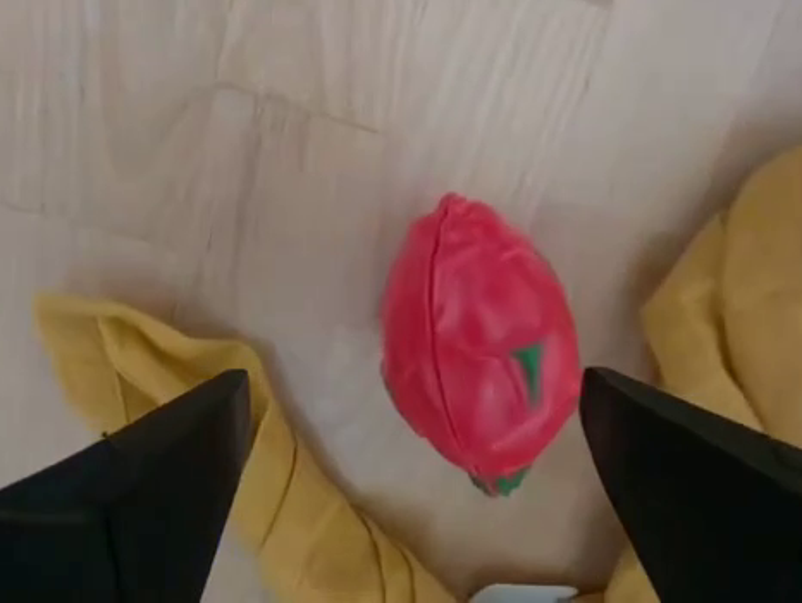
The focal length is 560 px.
Would you need to slide right to line up with the yellow cloth at [126, 360]? True or false? -> false
Should the hand be moved left or right to match up with the red fruit? -> right
If I'm looking through this camera, how far away is the red fruit? -> 12 cm
